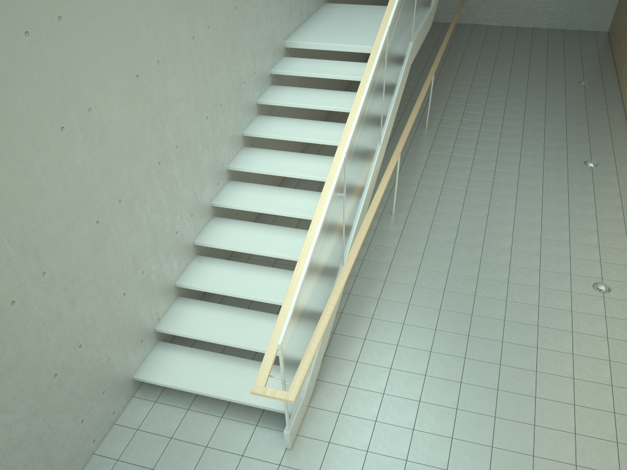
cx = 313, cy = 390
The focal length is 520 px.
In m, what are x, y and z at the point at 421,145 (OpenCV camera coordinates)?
(1.64, -3.71, 7.88)

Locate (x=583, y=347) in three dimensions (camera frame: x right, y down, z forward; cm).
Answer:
(258, -41, 498)

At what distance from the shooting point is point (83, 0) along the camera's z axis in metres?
3.23

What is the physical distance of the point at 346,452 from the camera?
4247 millimetres

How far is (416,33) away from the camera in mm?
6158

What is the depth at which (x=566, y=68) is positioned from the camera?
9897mm

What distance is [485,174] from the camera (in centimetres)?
726

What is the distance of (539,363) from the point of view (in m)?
4.85

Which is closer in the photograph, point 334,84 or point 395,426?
point 395,426

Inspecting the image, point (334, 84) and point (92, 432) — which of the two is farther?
point (334, 84)

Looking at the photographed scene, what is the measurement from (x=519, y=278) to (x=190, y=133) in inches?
145

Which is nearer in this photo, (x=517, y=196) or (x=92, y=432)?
(x=92, y=432)

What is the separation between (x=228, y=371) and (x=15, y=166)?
87.0 inches

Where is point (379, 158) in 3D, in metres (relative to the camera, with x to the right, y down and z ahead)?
(0.70, -2.44, 5.46)

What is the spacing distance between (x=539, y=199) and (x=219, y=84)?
13.9 feet

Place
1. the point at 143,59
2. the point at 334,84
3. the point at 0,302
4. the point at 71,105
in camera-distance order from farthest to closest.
the point at 334,84 → the point at 143,59 → the point at 71,105 → the point at 0,302

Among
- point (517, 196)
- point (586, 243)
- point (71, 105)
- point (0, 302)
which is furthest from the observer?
point (517, 196)

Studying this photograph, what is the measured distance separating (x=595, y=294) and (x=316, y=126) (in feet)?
11.6

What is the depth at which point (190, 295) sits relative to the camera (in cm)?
537

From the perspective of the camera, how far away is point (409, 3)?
5389 mm

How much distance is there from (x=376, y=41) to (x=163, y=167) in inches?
95.5

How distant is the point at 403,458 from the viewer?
13.8 ft

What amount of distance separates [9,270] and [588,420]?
14.6ft
